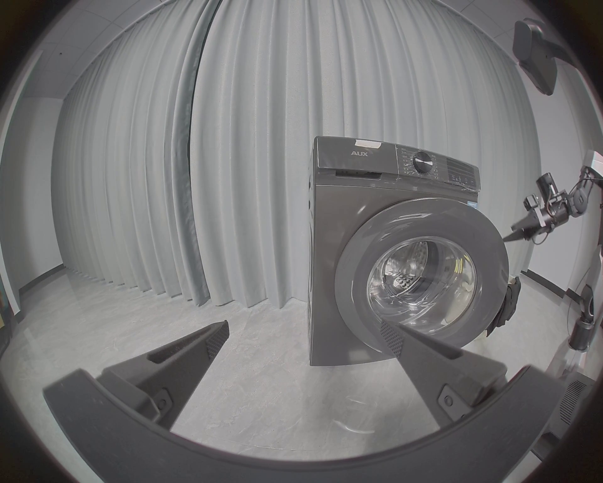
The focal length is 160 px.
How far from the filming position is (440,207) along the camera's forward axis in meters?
0.361

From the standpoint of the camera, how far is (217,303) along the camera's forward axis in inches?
37.93

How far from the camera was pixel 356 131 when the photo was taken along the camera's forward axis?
2.483 ft

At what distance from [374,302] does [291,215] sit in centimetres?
60.0

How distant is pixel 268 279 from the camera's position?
971 millimetres

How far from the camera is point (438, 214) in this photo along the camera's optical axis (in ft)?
1.208

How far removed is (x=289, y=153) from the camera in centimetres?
80.6

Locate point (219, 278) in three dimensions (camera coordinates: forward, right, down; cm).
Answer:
(94.4, -50.8, 23.4)

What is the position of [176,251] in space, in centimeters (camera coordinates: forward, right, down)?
(86.3, -77.1, 6.1)

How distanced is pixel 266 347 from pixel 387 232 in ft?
2.414

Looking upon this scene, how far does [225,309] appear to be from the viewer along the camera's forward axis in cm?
95.9

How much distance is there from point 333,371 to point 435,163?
84.6 centimetres

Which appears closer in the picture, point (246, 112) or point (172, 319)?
point (246, 112)

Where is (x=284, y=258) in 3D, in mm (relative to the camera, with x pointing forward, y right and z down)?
(938, -94, 96)

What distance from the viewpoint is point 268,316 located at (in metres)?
0.921

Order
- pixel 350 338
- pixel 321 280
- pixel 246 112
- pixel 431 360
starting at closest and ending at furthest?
pixel 431 360 → pixel 321 280 → pixel 350 338 → pixel 246 112

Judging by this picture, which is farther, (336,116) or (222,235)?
(222,235)

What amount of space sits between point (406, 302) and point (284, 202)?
2.406ft

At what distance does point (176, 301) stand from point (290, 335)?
2.888 feet

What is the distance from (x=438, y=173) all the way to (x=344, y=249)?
0.362 m

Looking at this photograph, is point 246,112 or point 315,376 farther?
point 246,112

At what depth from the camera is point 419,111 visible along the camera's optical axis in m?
0.634

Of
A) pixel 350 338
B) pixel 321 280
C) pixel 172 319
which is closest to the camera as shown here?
pixel 321 280
